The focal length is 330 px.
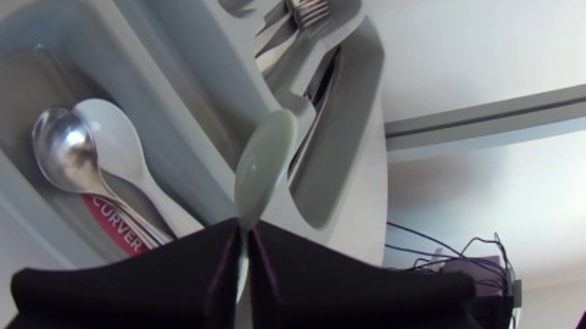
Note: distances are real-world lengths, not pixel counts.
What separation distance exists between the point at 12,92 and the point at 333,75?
300 mm

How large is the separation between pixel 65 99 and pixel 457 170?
91.2 cm

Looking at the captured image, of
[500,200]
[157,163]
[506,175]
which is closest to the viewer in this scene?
[157,163]

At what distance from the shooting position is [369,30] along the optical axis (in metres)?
0.339

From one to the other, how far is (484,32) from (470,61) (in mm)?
75

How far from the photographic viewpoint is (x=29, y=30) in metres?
0.085

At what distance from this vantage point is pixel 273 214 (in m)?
0.168

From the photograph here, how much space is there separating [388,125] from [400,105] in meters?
0.235

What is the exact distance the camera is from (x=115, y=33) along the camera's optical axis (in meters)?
0.099

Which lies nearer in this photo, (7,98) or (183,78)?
(7,98)

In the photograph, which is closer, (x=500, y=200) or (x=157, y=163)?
(x=157, y=163)

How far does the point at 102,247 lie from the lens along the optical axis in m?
0.120

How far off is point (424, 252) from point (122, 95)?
1.001m

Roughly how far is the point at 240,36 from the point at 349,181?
13.1 cm

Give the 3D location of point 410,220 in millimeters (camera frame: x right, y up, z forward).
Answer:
(397, -191, 1044)

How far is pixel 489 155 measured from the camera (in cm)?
75.9

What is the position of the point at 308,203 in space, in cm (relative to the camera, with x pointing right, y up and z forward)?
(1.0, -2.6, 22.0)

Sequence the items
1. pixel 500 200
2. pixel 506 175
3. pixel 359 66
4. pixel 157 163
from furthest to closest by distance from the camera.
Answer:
pixel 500 200 → pixel 506 175 → pixel 359 66 → pixel 157 163

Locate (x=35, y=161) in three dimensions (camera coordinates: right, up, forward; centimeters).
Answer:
(-10.1, -0.1, 10.0)

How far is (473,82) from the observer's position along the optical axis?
2.085ft

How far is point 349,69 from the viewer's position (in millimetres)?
348

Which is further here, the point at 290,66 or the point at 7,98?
the point at 290,66

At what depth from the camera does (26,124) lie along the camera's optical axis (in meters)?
0.097
